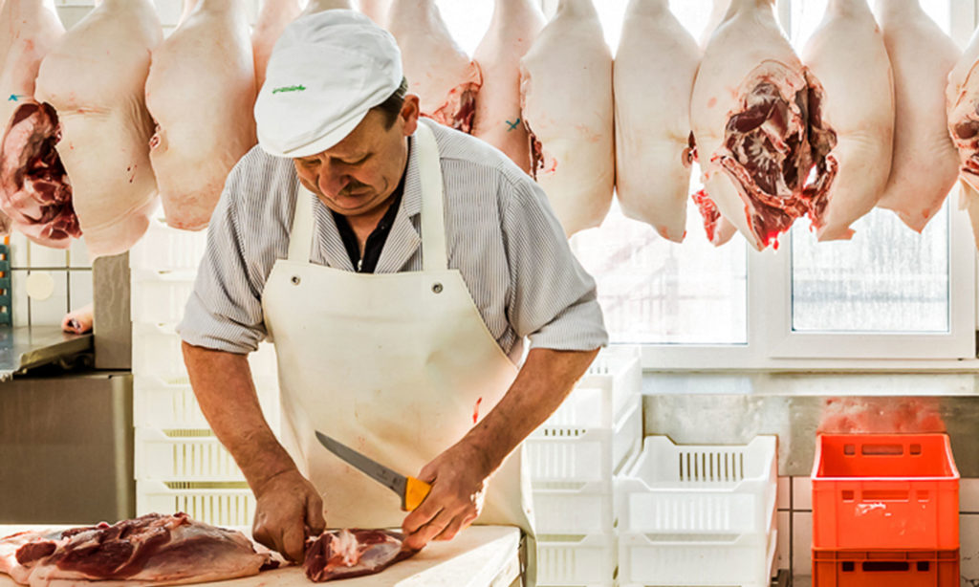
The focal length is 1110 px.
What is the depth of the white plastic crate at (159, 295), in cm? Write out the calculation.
Endpoints: (131, 291), (191, 291)
True size ≈ 18.3 cm
Apparent size = 191 - 131 = 60 px
Depth = focal length · true size / apparent size = 1110 · 18.3 / 60 = 338.6 cm
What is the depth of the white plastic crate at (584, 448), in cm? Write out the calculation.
Endpoints: (527, 465), (642, 430)
True size ≈ 33.4 cm
Apparent size = √((642 - 527)² + (465 - 430)²) = 120 px
Depth = focal length · true size / apparent size = 1110 · 33.4 / 120 = 308.9 cm
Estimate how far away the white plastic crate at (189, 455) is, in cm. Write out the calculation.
Endpoints: (134, 462), (241, 472)
True size ≈ 32.2 cm
Apparent size = √((241 - 134)² + (472 - 462)²) = 107 px
Depth = focal length · true size / apparent size = 1110 · 32.2 / 107 = 334.0 cm
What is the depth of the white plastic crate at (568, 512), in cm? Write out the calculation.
Endpoints: (533, 512), (613, 506)
True size ≈ 22.1 cm
Apparent size = √((613 - 533)² + (512 - 506)²) = 80 px
Depth = focal length · true size / apparent size = 1110 · 22.1 / 80 = 306.6 cm
